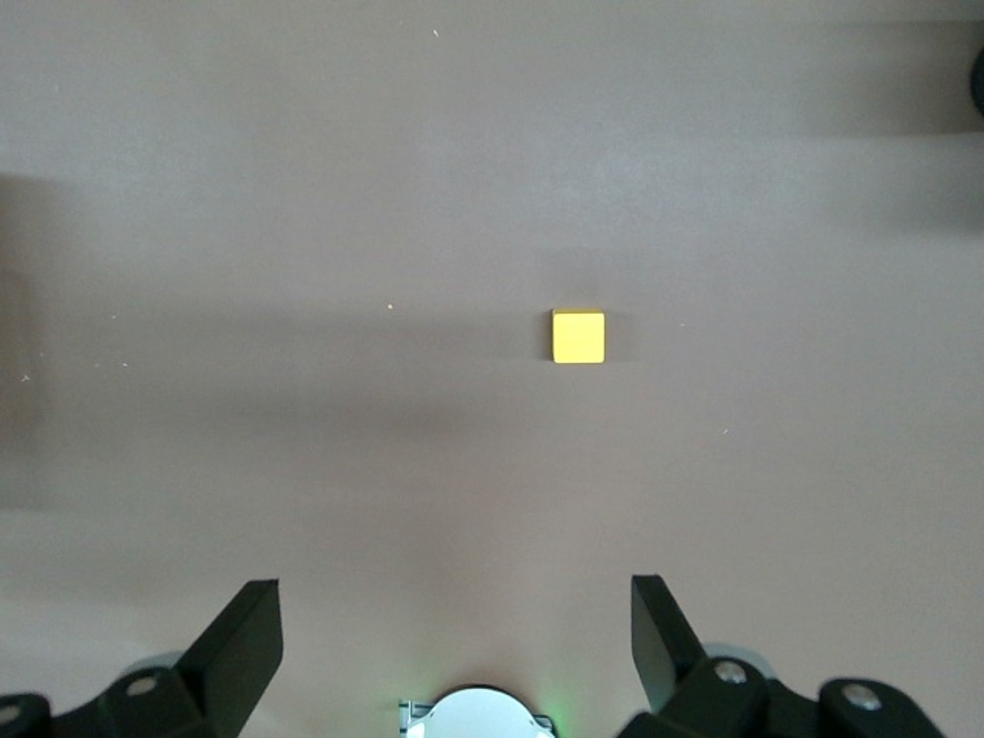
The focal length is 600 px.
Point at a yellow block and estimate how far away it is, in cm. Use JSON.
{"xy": [578, 329], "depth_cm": 59.1}
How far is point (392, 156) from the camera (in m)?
0.603
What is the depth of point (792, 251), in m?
0.601
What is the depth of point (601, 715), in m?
0.738
